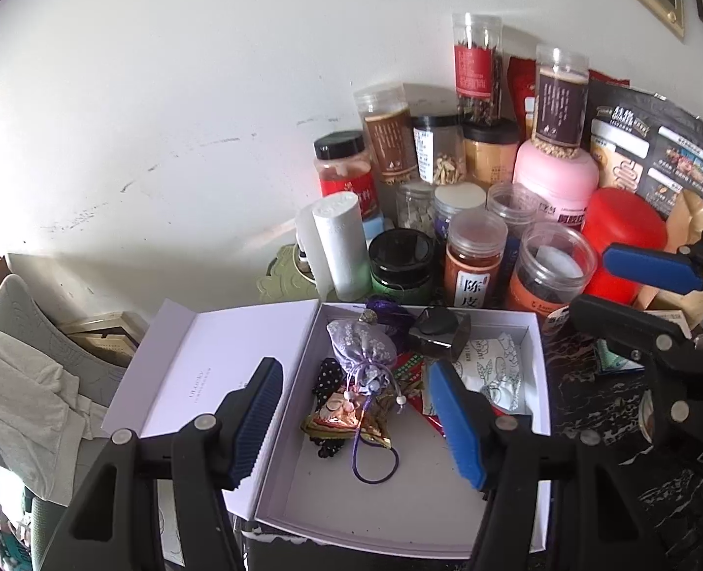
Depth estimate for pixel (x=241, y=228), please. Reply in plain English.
From the viewpoint of this photo, pixel (x=241, y=228) is 0.459 m away.

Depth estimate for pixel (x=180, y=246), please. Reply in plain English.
From the viewpoint of this photo, pixel (x=180, y=246) is 0.474 m away.

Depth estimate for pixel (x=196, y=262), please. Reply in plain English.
From the viewpoint of this photo, pixel (x=196, y=262) is 0.504 m away.

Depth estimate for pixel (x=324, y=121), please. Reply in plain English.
From the viewpoint of this photo, pixel (x=324, y=121) is 0.348 m away.

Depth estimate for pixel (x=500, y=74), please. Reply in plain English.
From the viewpoint of this photo, pixel (x=500, y=74) is 0.259 m away.

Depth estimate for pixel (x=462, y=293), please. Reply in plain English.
From the viewpoint of this photo, pixel (x=462, y=293) is 0.306 m away.

